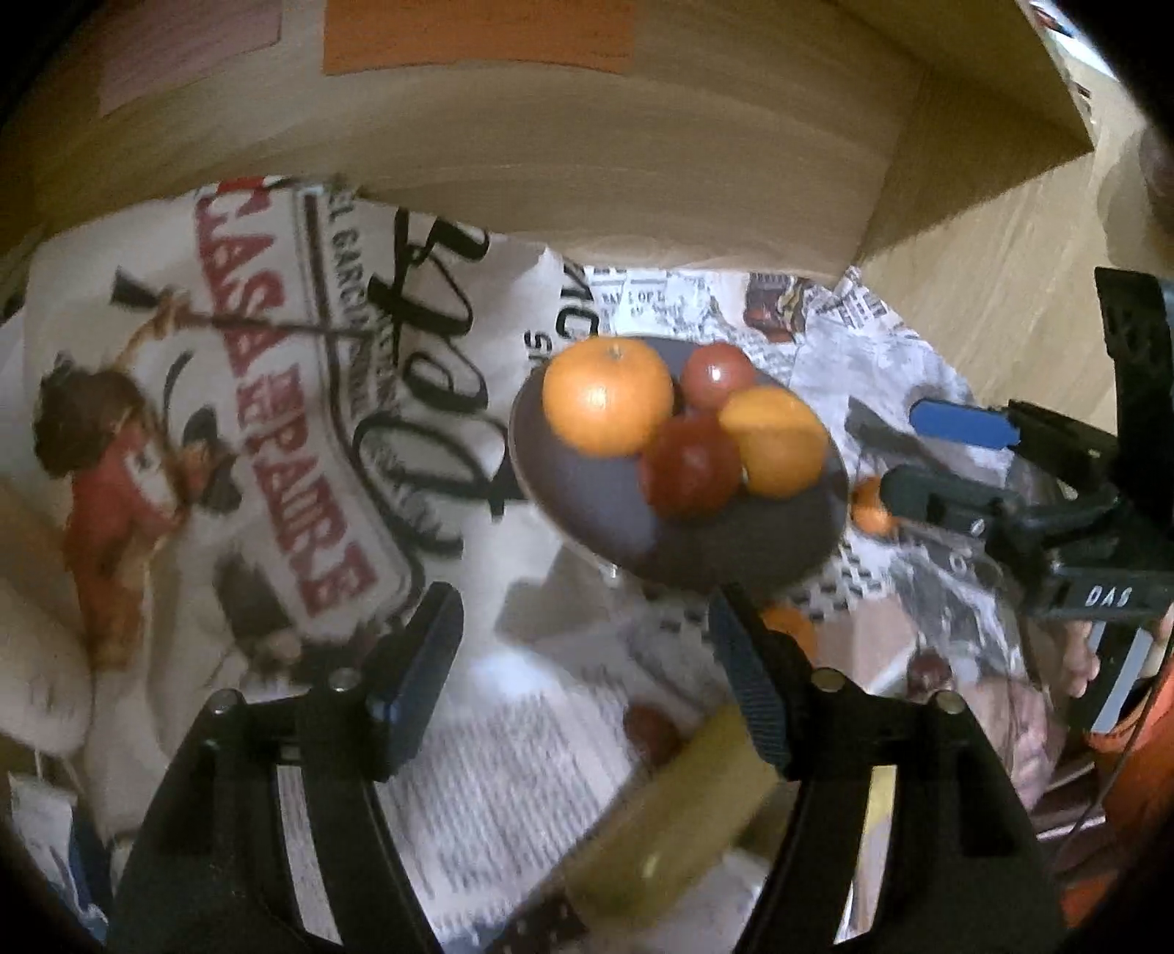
Q1. Tell me if the large dark red tomato at pixel (690, 465) is wider than 0.03m.
A1. Yes.

Q2. What's the distance between the dark grey plate at pixel (760, 544) and the large dark red tomato at pixel (690, 465)? (Unit: metres)
A2. Roughly 0.064m.

